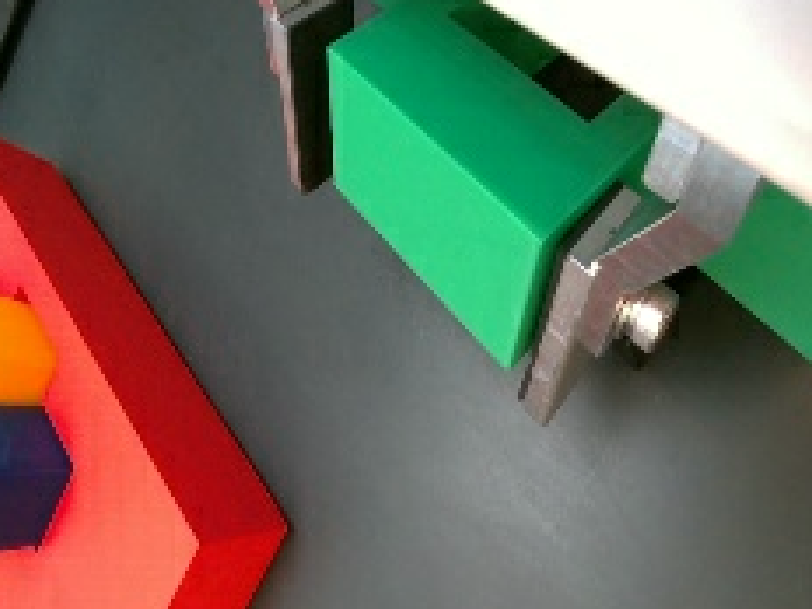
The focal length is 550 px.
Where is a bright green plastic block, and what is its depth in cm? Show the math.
Position in the image: (442, 138)
Opposite edges: (335, 82), (565, 229)
Size in the image = √((565 - 335)² + (229 - 82)²) = 273 px
Physical size ≈ 5.9 cm
Distance from the camera = focal length · physical size / size in the image = 550 · 5.9 / 273 = 11.9 cm
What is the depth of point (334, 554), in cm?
22.0
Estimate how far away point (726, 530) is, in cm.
16.2
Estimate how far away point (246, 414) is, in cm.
24.6
